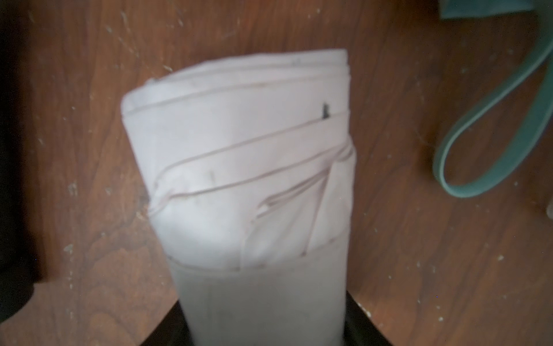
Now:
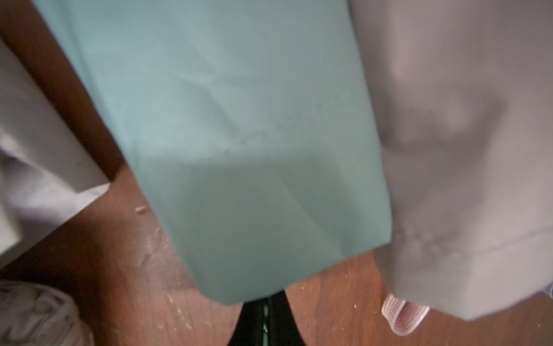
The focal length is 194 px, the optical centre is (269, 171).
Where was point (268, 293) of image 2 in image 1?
moved
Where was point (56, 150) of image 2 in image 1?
out of view
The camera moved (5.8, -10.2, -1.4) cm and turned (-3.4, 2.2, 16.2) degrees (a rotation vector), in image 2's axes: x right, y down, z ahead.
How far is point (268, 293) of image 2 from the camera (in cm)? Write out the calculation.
In image 1: it moved, so can't triangulate
Estimated depth: about 5.6 cm
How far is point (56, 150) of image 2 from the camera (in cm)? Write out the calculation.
In image 1: out of view, so can't triangulate
Estimated depth: about 5.8 cm
